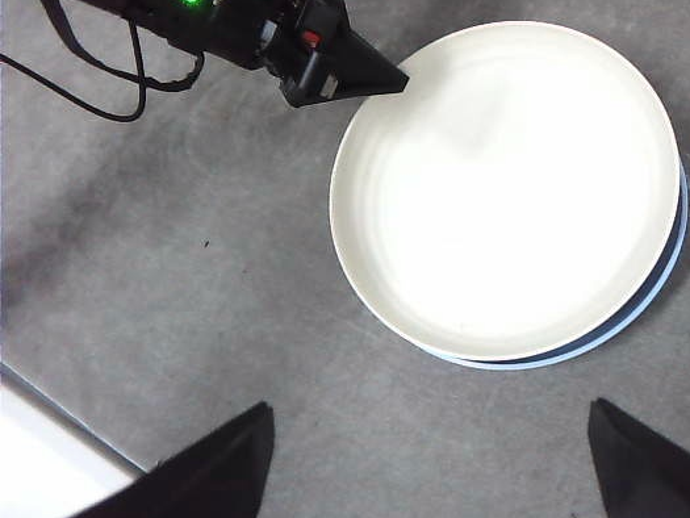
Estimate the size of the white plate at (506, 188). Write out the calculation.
Physical size ≈ 21.1 cm
Opposite edges: (334, 244), (678, 149)
Size in pixels = √((678 − 334)² + (244 − 149)²) = 357 px
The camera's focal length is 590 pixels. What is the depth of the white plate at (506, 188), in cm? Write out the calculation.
Distance from the camera = focal length × physical size / size in pixels = 590 × 21.1 / 357 = 34.9 cm
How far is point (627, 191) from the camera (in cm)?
35.7
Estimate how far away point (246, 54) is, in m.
0.330
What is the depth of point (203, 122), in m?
0.487
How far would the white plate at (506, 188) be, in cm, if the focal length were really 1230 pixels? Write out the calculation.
Distance from the camera = focal length × physical size / size in pixels = 1230 × 21.1 / 357 = 72.7 cm
